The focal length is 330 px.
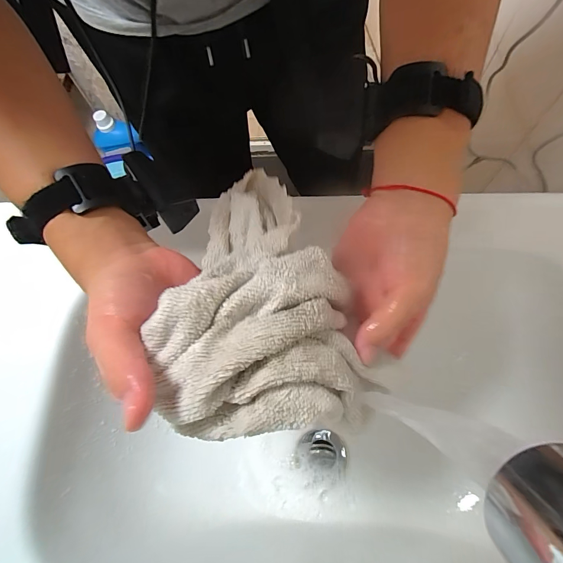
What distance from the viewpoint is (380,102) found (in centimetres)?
24.5

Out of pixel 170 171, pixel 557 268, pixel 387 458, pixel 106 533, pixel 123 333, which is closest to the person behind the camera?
pixel 123 333

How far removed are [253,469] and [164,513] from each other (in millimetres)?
102

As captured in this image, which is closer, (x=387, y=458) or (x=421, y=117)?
(x=421, y=117)

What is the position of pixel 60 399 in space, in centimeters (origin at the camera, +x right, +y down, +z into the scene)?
(-20.8, 11.1, 31.3)

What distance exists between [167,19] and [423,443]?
55.6 centimetres

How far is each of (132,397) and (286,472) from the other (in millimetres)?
312

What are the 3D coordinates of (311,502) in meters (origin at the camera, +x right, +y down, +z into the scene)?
(0.034, 0.251, 0.378)

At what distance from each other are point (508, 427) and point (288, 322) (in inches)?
12.51

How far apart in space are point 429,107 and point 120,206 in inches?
8.86

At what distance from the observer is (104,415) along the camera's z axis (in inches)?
13.60

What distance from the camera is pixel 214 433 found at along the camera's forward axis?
16.2cm

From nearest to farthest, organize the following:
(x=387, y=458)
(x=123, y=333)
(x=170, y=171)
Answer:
1. (x=123, y=333)
2. (x=387, y=458)
3. (x=170, y=171)

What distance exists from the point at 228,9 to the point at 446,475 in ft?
1.844

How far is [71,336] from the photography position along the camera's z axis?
332 mm

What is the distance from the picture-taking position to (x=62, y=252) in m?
0.216

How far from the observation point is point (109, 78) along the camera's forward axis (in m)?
0.444

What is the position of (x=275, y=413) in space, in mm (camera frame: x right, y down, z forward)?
(-3, 63, 160)

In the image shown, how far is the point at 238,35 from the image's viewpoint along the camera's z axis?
390 millimetres

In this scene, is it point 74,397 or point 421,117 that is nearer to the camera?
point 421,117

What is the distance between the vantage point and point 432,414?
1.280 feet

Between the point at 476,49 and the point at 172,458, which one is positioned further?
the point at 172,458

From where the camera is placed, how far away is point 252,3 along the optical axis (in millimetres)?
365
